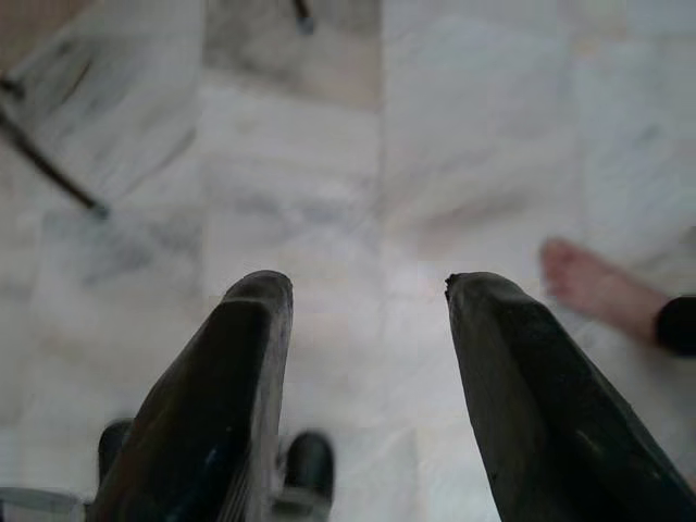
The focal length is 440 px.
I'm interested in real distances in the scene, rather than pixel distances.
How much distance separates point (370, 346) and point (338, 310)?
0.232 ft

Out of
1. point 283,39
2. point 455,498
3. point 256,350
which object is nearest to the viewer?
point 256,350

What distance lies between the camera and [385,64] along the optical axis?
73.7 centimetres

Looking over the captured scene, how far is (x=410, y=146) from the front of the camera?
0.702 m

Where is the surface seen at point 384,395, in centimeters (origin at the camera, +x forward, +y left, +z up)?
(64.0, -5.5, -20.2)

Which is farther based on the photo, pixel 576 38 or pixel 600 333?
pixel 576 38

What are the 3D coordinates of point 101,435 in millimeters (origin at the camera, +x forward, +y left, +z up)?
(628, 352, -257)

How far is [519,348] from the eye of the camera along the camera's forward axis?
2.54 inches

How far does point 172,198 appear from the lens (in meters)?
0.696

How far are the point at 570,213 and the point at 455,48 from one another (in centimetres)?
34.8

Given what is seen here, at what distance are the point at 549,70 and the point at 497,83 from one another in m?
0.124

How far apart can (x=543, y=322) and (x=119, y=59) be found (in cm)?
95.4

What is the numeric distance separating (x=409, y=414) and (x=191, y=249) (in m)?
0.410

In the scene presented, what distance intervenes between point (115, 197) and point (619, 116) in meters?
0.894

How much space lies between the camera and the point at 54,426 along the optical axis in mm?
640

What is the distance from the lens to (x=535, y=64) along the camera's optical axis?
80.1 centimetres

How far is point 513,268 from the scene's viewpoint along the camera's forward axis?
0.667 meters

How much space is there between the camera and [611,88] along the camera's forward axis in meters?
0.818

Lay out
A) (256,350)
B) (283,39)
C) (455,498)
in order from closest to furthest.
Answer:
(256,350) → (455,498) → (283,39)

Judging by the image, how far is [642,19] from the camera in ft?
2.783

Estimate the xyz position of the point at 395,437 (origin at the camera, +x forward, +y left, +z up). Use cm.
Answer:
(63.0, -7.0, -26.0)

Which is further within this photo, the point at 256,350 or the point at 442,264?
the point at 442,264

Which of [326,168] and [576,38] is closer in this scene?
[326,168]
